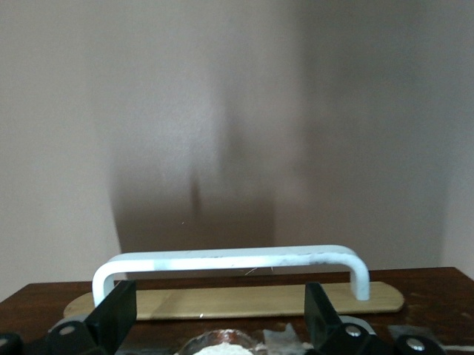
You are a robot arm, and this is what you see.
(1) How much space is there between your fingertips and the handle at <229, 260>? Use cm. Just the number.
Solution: 1.7
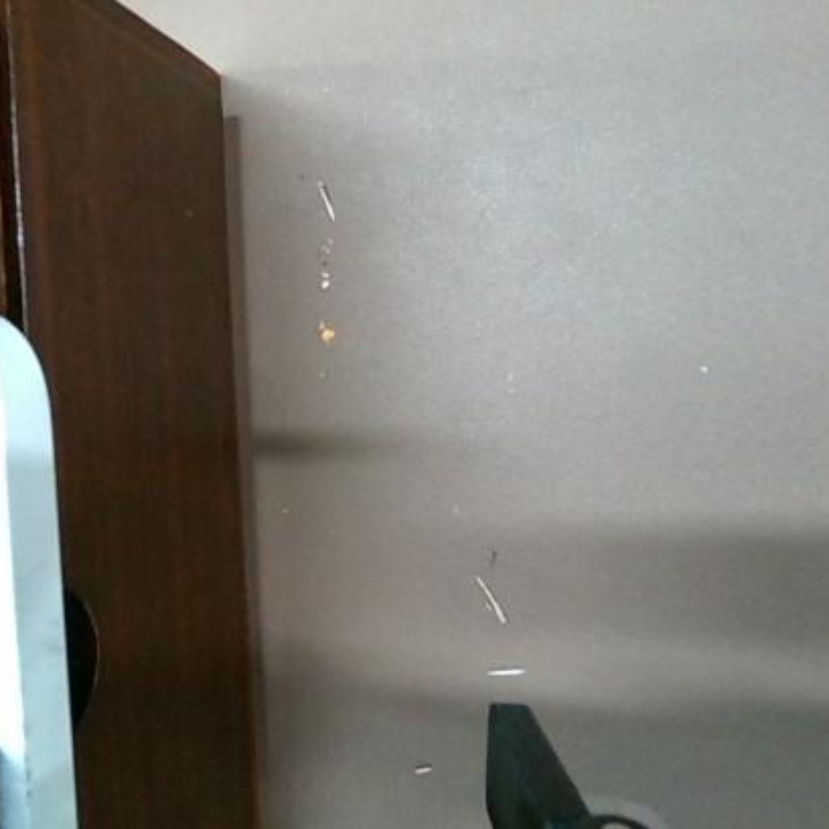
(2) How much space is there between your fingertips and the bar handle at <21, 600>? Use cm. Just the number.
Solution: 6.0
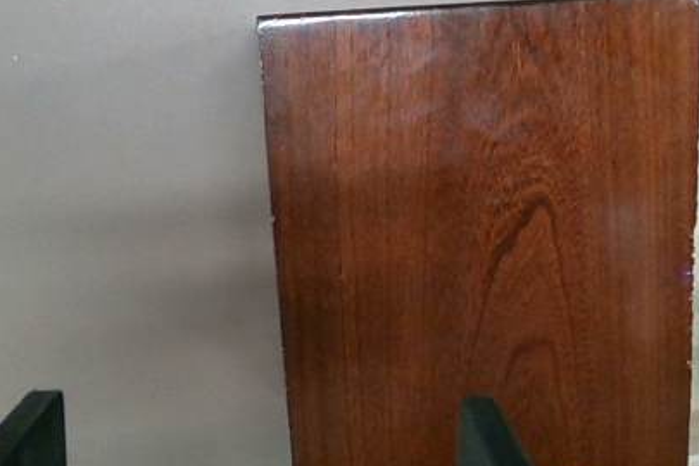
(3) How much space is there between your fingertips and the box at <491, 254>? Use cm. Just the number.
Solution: 25.8
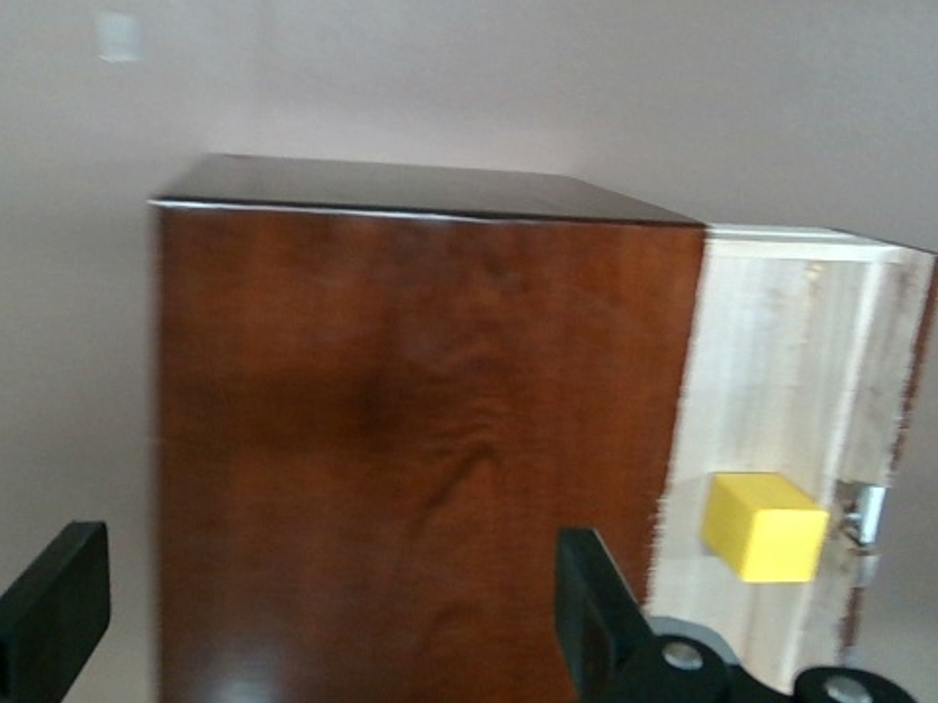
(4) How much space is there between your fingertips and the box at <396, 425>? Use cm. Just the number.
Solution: 19.8
